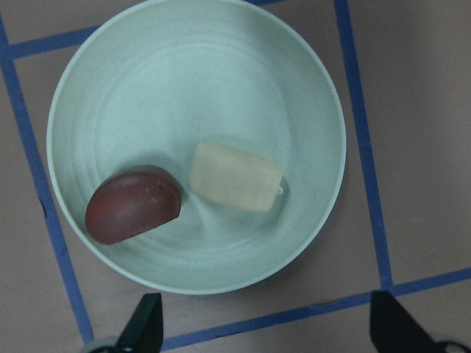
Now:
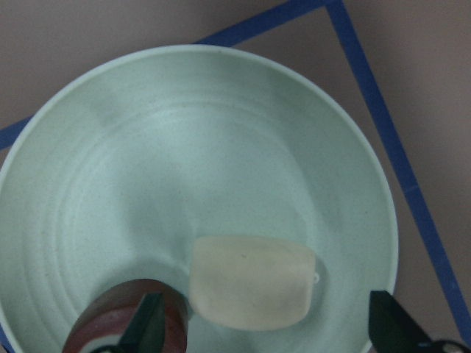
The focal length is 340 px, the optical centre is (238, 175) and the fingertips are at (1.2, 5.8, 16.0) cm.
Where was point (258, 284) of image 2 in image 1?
[239, 177]
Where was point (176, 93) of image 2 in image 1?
[208, 32]
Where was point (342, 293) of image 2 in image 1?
[297, 208]
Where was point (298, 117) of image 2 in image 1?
[293, 70]
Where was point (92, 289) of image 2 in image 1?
[115, 166]
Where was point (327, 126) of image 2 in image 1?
[312, 80]
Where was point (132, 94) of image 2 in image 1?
[175, 25]
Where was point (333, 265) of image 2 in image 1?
[295, 188]
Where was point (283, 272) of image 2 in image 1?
[258, 171]
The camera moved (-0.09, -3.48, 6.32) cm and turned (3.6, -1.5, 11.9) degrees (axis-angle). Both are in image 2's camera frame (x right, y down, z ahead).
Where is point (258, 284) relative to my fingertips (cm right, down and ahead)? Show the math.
In image 1: (239, 177)
Lens distortion: small
Without the rotation = (239, 177) rotated by (-3.6, 1.5, -11.9) degrees = (250, 197)
Disparity in y = 197 - 284 = -87 px
Pixels from centre = 197 - 175 = 22 px
Depth = (focal length * move down - pixels from centre * move ahead) / disparity = (340 * (-3.48) - 22 * 6.32) / (-87) = (-1183.2 - 139.04) / (-87) = -1322.24 / (-87) = 15.2 cm
Right of the camera = (x - centre x) * depth / focal length = (258 - 238) * 15.2 / 340 = 0.9 cm
Down from the camera = (y - centre y) * depth / focal length = (284 - 175) * 15.2 / 340 = 4.9 cm
Offset = (right, down, depth) - fingertips = (0.9, 4.9, 15.2) - (1.2, 5.8, 16.0) = (-0.3, -0.9, -0.8) cm
If I closed now, would that point be between the fingertips? maybe
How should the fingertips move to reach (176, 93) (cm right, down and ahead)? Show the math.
In image 1: (208, 32)
Lens distortion: small
Without the rotation = (208, 32) rotated by (-3.6, 1.5, -11.9) degrees = (192, 65)
Disparity in y = 65 - 93 = -28 px
Pixels from centre = 65 - 175 = -110 px
Depth = (focal length * move down - pixels from centre * move ahead) / disparity = (340 * (-3.48) - (-110) * 6.32) / (-28) = (-1183.2 - (-695.2)) / (-28) = -488 / (-28) = 17.4 cm
Right of the camera = (x - centre x) * depth / focal length = (176 - 238) * 17.4 / 340 = -3.2 cm
Down from the camera = (y - centre y) * depth / focal length = (93 - 175) * 17.4 / 340 = -4.2 cm
Offset = (right, down, depth) - fingertips = (-3.2, -4.2, 17.4) - (1.2, 5.8, 16.0) = (-4.4, -10.0, 1.4) cm
If I closed now, would that point be between the fingertips? no
